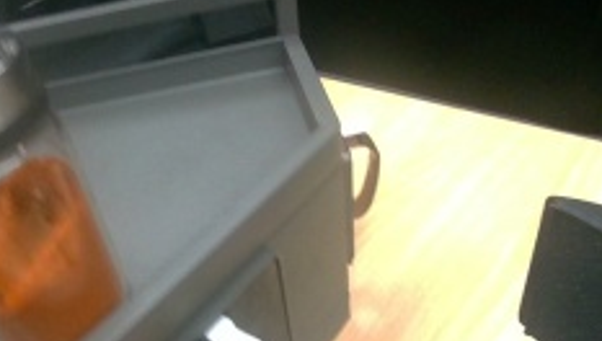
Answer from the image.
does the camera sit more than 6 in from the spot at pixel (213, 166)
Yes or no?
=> Yes
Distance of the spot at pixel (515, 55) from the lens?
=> 1.16 m
